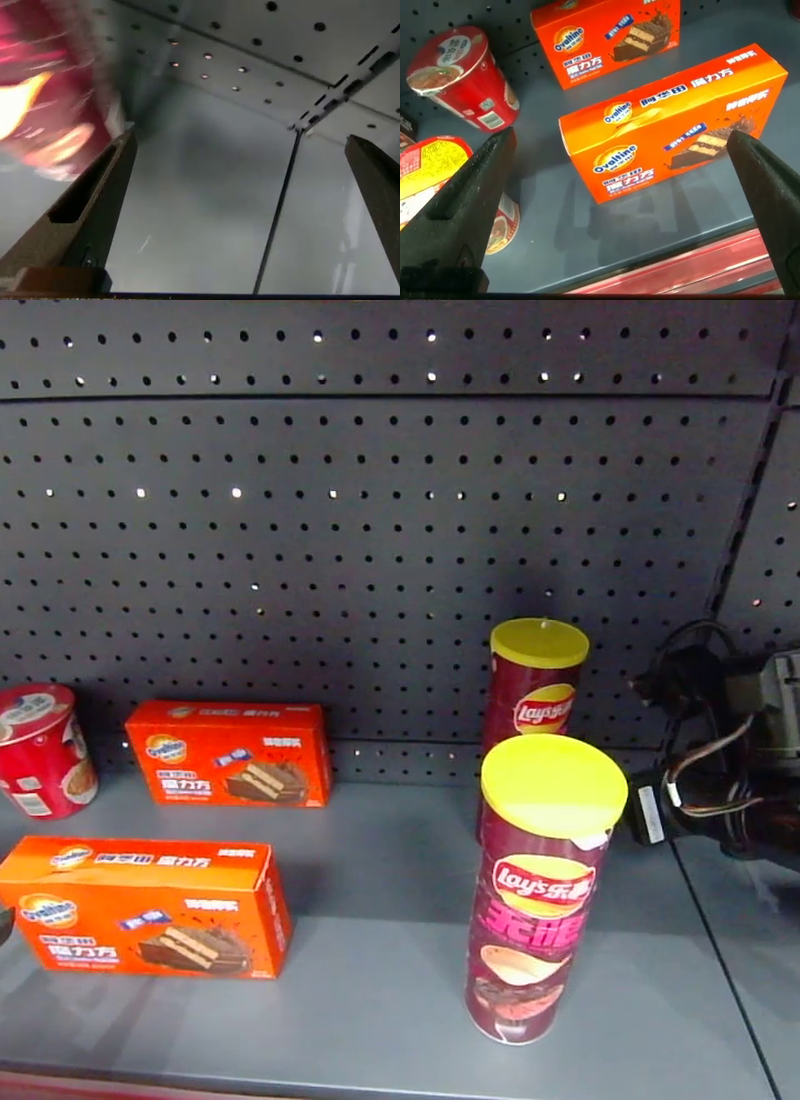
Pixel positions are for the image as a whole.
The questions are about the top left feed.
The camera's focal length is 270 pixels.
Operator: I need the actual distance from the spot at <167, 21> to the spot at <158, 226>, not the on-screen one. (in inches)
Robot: 5 inches
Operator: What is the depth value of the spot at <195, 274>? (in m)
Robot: 0.18 metres
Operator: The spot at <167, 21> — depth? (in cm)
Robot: 16 centimetres
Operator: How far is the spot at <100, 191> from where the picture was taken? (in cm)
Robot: 9 centimetres
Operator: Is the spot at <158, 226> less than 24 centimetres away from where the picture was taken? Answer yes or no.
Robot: yes
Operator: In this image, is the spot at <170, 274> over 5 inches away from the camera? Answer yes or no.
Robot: yes
